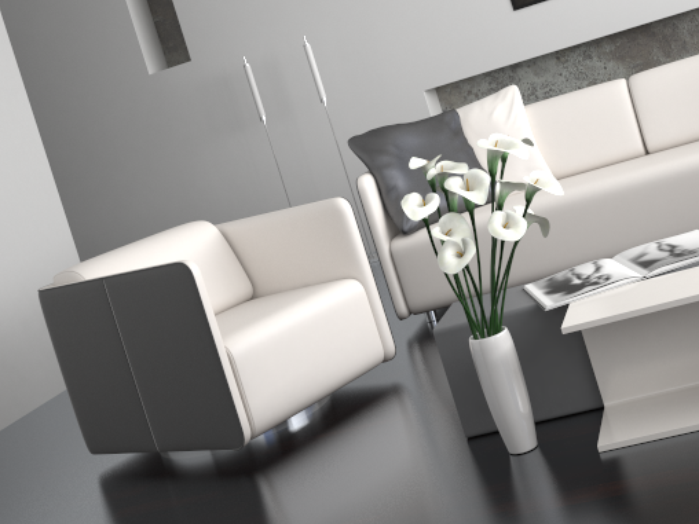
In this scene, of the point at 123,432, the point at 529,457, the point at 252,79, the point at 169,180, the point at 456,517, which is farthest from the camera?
the point at 169,180

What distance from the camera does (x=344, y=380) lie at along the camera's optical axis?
4162 millimetres

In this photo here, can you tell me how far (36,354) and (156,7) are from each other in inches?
112

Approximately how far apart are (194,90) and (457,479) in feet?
16.5

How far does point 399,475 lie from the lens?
3.28 metres

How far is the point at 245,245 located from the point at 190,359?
847 mm

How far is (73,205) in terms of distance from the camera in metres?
8.16

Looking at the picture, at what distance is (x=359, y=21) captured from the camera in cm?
727

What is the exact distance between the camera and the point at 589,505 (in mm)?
2674

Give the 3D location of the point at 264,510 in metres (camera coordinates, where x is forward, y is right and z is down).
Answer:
(3.37, -0.22, 0.66)

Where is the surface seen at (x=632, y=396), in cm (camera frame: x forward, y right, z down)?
(320, 74, 35)

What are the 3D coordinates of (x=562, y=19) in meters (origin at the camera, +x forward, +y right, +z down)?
(6.90, 1.24, -1.41)

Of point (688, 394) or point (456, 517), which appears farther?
point (688, 394)

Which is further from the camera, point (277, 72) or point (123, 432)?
point (277, 72)

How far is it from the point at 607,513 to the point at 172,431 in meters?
1.83

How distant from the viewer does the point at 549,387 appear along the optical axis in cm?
329

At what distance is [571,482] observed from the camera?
2837mm

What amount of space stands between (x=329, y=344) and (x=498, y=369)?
113 centimetres

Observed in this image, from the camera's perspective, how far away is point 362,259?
428 centimetres

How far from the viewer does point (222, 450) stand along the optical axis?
13.5 ft

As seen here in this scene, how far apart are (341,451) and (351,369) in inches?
21.8

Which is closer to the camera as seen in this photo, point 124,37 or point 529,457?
point 529,457

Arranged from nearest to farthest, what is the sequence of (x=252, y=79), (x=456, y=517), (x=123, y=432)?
(x=456, y=517), (x=123, y=432), (x=252, y=79)
